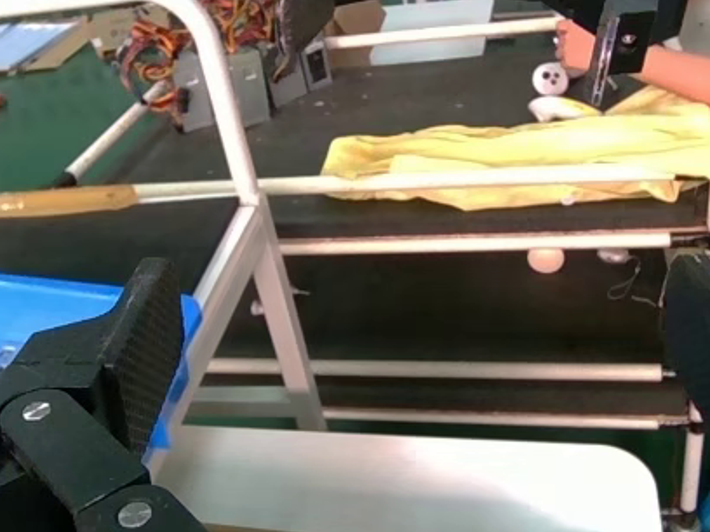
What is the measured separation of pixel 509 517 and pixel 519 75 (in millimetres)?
1048

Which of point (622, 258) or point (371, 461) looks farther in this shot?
point (622, 258)

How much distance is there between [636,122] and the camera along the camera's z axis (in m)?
1.13

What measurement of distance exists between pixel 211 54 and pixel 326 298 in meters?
0.95

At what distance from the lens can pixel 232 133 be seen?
0.76 meters

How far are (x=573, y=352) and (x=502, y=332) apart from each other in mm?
141

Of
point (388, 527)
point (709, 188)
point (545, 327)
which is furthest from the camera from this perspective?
point (545, 327)

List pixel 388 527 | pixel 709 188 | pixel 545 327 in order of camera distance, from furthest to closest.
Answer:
pixel 545 327 → pixel 709 188 → pixel 388 527

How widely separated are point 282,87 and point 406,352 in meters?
0.61

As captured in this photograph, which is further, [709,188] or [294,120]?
[294,120]

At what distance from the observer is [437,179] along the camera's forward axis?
3.611 feet

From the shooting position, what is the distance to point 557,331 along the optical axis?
1.46 m

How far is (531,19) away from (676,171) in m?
0.78

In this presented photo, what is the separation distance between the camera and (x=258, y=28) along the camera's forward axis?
60.70 inches

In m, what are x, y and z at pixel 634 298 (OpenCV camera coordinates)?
(0.561, 0.064, 1.505)

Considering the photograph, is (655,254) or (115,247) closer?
(115,247)

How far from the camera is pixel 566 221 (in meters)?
1.10

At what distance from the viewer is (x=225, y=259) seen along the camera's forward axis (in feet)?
2.37

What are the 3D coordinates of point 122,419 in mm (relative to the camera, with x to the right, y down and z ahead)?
(-37, 25, 124)

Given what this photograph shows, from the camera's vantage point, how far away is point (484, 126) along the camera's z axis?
1.35 m

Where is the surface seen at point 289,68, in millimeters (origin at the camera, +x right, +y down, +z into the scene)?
(-137, -418, 1591)

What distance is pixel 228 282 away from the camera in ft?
2.36

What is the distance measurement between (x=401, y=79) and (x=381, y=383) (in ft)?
2.17
